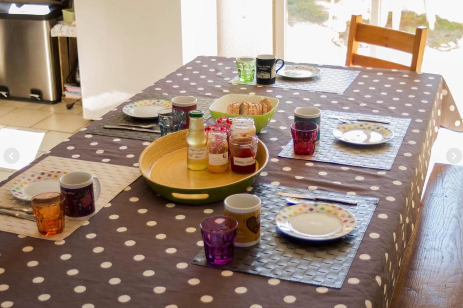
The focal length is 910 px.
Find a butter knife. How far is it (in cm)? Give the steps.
Pixel: (319, 198)
Edges: (277, 193), (357, 202)
Apparent size = √((357 − 277)² + (202 − 193)²) = 81 px
Physical size ≈ 20.4 cm
Distance = focal length × physical size ÷ apparent size = 910 × 20.4 ÷ 81 = 229.2 cm
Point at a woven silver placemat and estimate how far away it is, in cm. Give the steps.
Pixel: (295, 250)
Edges: (194, 258), (364, 233)
Apparent size = √((364 − 194)² + (258 − 233)²) = 172 px
Physical size ≈ 39.7 cm
Distance = focal length × physical size ÷ apparent size = 910 × 39.7 ÷ 172 = 210.0 cm
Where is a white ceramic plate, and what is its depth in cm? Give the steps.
Pixel: (315, 221)
Edges: (276, 220), (356, 222)
Apparent size = √((356 − 276)² + (222 − 220)²) = 80 px
Physical size ≈ 19.4 cm
Distance = focal length × physical size ÷ apparent size = 910 × 19.4 ÷ 80 = 220.7 cm
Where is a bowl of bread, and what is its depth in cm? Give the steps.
Pixel: (246, 109)
Edges: (210, 106), (275, 110)
Apparent size = √((275 − 210)² + (110 − 106)²) = 65 px
Physical size ≈ 19.8 cm
Distance = focal length × physical size ÷ apparent size = 910 × 19.8 ÷ 65 = 277.2 cm
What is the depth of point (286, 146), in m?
2.664
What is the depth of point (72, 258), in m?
2.100
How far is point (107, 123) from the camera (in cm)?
285.6
